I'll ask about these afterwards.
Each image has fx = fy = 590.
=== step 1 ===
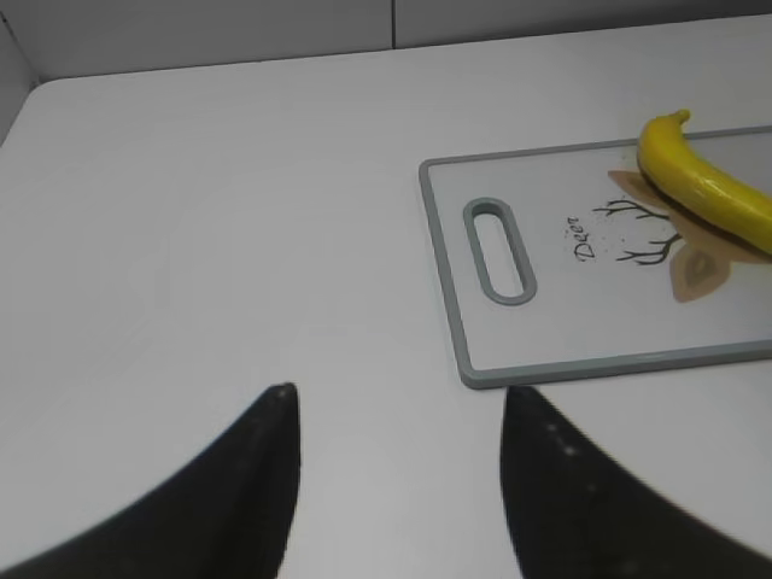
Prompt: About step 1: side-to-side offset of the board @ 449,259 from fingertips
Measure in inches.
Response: 1.6 inches to the right

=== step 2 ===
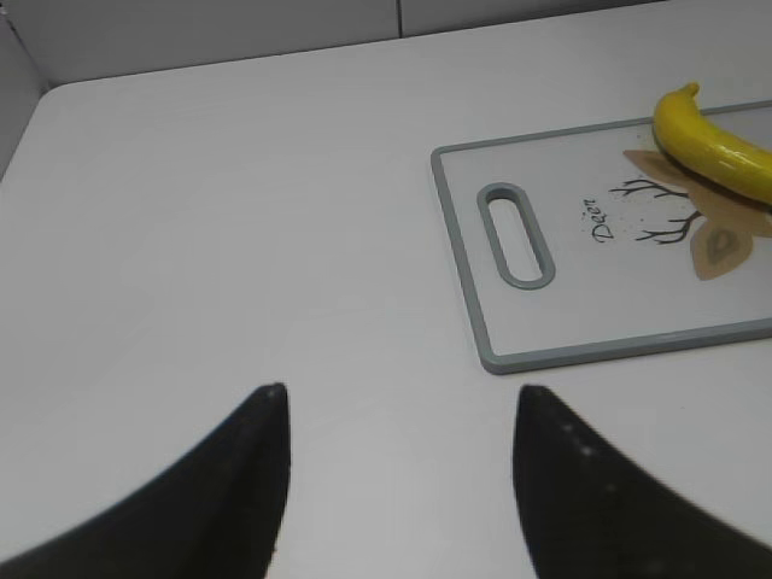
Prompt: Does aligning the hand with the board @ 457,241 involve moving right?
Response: Yep

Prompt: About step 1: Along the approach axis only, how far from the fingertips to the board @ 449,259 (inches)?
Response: 12.6 inches

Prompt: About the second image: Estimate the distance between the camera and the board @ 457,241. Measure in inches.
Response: 17.5 inches

